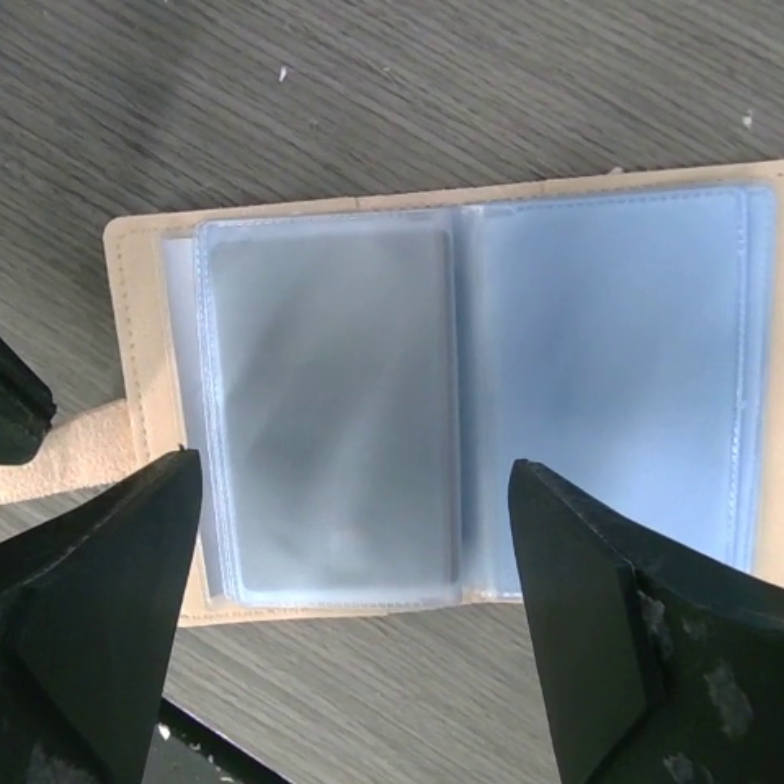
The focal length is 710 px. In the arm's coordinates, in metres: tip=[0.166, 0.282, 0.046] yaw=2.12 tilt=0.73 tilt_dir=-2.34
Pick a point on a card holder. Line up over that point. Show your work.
Card holder: at (417, 343)
Going straight down, the gripper lands at: (366, 452)
Gap right in the image ≈ 0.011 m
Gap up in the image ≈ 0.026 m
Image right, in the arm's axes = (cos(yaw), sin(yaw)) = (cos(2.12), sin(2.12)) = (-0.522, 0.853)
Image up, in the arm's axes = (-sin(yaw), cos(yaw)) = (-0.853, -0.522)
Move = gap right · image right + gap up · image up = 0.011 · (-0.522, 0.853) + 0.026 · (-0.853, -0.522) = (-0.028, -0.004) m
Goal = tip + move = (0.166, 0.282) + (-0.028, -0.004) = (0.138, 0.278) m
Length of the move = √((-0.028)² + (-0.004)²) = 0.028 m
Lined up to begin with (within 0.02 m)? 0.028 ≥ 0.02, so no
